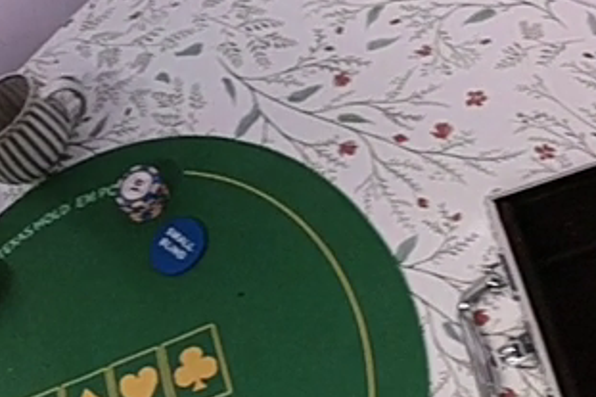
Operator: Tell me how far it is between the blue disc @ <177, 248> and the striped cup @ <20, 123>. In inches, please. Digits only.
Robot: 7.5
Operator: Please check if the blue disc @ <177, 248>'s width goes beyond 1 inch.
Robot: yep
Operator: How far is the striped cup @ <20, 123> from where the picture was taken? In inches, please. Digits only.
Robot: 21.2
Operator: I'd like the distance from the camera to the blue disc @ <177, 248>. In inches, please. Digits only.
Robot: 19.5
